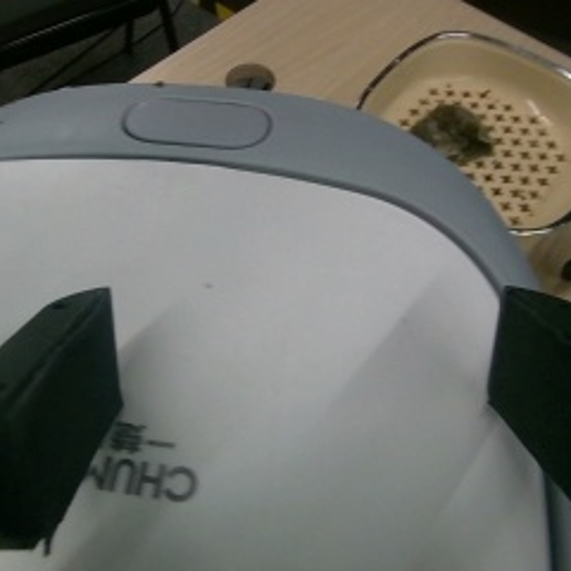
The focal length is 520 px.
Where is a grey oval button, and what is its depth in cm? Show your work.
Pixel: (196, 122)
Edges: (127, 117), (267, 129)
Size in pixels = √((267 - 127)² + (129 - 117)²) = 141 px
Actual size ≈ 3.4 cm
Depth = focal length · actual size / size in pixels = 520 · 3.4 / 141 = 12.5 cm
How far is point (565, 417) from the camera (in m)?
0.076
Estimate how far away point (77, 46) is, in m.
1.465
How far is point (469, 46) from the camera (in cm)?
34.7
